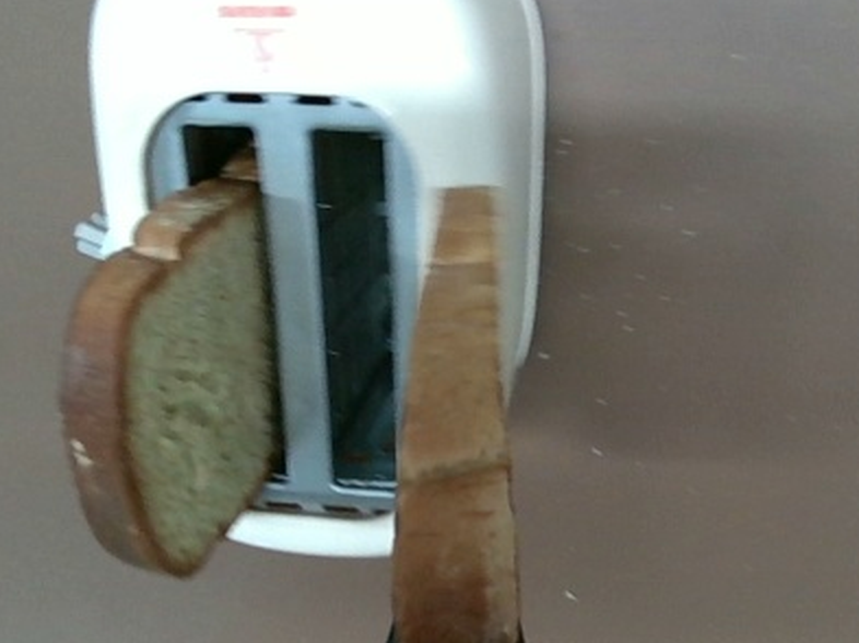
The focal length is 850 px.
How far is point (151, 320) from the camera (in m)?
0.222
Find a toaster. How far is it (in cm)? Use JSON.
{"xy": [359, 40], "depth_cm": 24.3}
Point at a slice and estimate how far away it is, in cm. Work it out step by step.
Location: (169, 410)
Endpoints: (154, 209), (183, 573)
Size in the image = sqrt((183 - 154)**2 + (573 - 209)**2) = 365 px
Real size ~ 10.7 cm
Depth = focal length * real size / size in the image = 850 * 10.7 / 365 = 24.9 cm
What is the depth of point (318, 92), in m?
0.251
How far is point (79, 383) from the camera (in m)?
0.213
